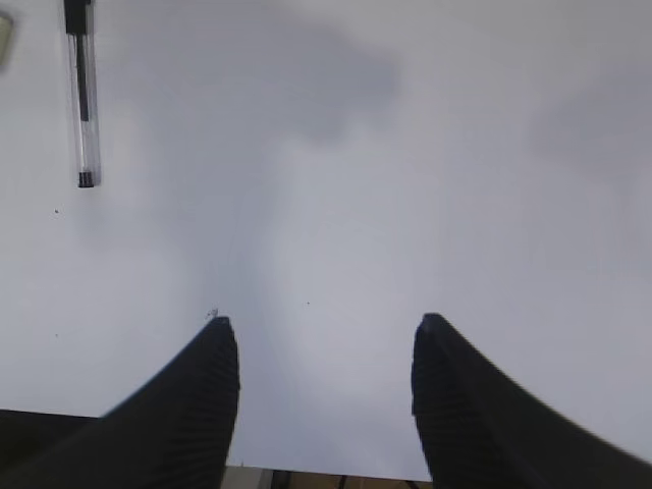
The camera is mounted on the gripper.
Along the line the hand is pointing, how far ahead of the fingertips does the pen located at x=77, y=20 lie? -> About 19.5 cm.
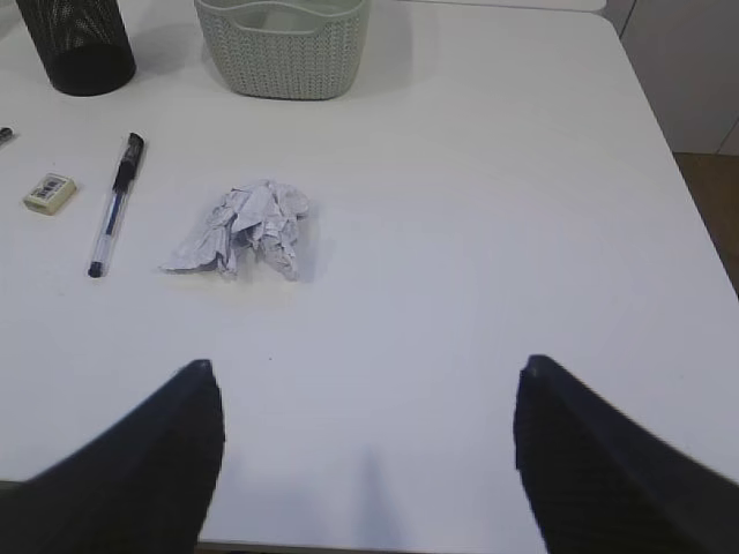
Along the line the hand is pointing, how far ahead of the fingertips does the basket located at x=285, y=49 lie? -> About 41.9 cm.
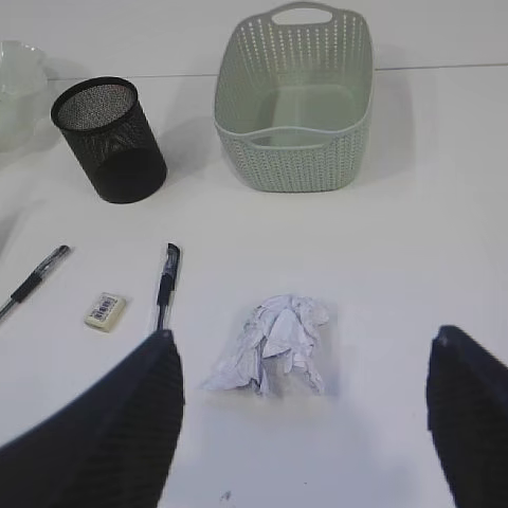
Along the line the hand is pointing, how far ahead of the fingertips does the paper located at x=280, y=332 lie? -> About 23.4 cm.
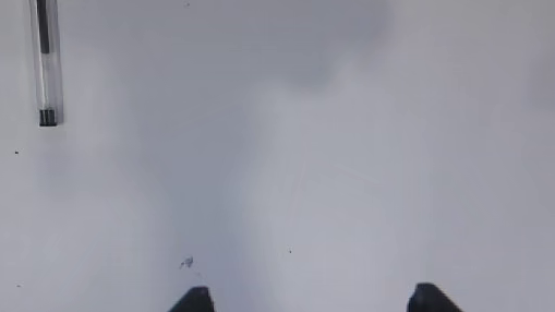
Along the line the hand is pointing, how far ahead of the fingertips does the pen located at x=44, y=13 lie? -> About 19.0 cm.
